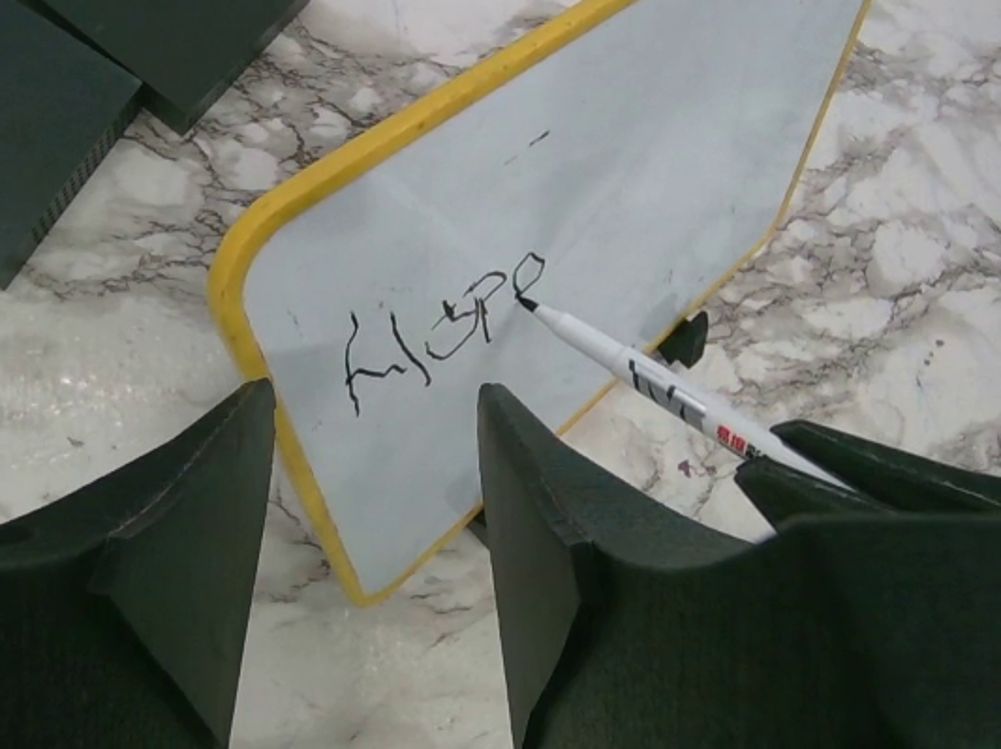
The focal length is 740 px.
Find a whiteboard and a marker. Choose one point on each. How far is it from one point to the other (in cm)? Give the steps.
Whiteboard: at (609, 181), depth ≈ 22.8 cm
Marker: at (654, 382), depth ≈ 20.9 cm
Offset in the image plane ≈ 6.1 cm
Depth offset = 22.8 - 20.9 = 1.9 cm
Total distance = sqrt(offset in the image plane^2 + depth offset^2) = sqrt(6.1^2 + 1.9^2) = 6.4 cm
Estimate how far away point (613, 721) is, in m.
0.062
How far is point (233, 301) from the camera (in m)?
0.145
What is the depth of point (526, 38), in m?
0.170
